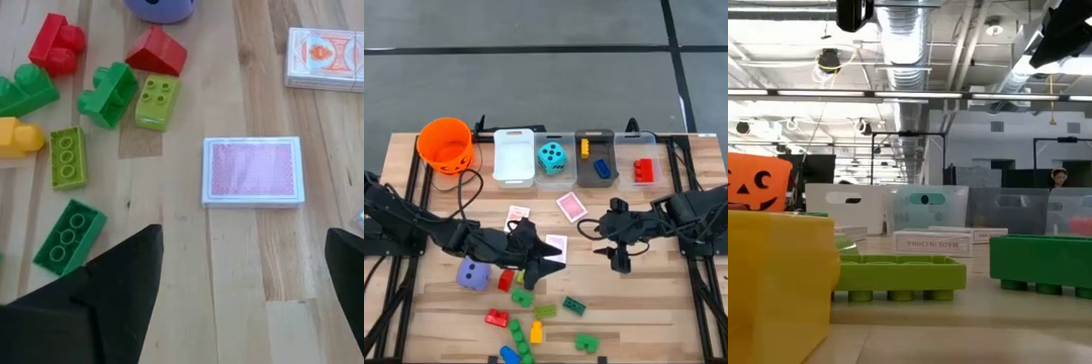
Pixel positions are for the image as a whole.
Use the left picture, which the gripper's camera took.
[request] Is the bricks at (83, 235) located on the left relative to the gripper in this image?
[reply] yes
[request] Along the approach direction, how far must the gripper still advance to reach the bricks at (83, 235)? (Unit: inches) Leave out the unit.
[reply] 6
